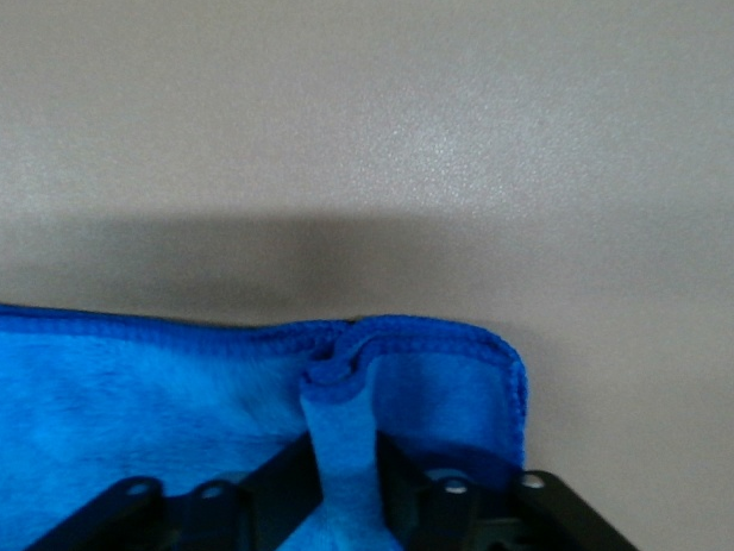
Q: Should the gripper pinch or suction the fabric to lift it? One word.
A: Pinch
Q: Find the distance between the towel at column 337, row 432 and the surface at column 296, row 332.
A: 1.2 inches
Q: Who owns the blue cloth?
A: The photo gives no way to tell who owns it.
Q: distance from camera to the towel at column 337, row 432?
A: 4.8 inches
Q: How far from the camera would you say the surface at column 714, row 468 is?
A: 5.7 inches
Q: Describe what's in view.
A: Black gripper fingers are at a blue fuzzy cloth with a stitched edge, which is bunched into a fold on a plain beige-grey surface.
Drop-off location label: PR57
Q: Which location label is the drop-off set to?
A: PR57
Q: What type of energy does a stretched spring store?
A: Elastic potential energy
